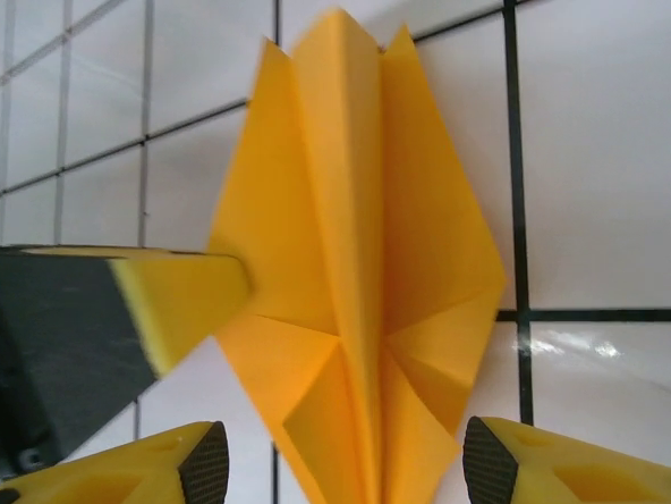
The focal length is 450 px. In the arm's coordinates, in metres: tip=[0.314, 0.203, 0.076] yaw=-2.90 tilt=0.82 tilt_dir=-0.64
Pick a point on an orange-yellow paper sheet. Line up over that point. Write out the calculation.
Orange-yellow paper sheet: at (398, 216)
Spot straight below the gripper: (442, 408)
Gap right in the image ≈ -0.013 m
Gap up in the image ≈ 0.063 m
Image right, in the arm's axes = (cos(yaw), sin(yaw)) = (cos(-2.90), sin(-2.90)) = (-0.971, -0.239)
Image up, in the arm's axes = (-sin(yaw), cos(yaw)) = (0.239, -0.971)
Move = gap right · image right + gap up · image up = -0.013 · (-0.971, -0.239) + 0.063 · (0.239, -0.971) = (0.028, -0.058) m
Target = tip + move = (0.314, 0.203) + (0.028, -0.058) = (0.342, 0.145) m
Length of the move = √(0.028² + (-0.058)²) = 0.064 m
Lined up before moving (within 0.02 m)? 0.064 ≥ 0.02, so no
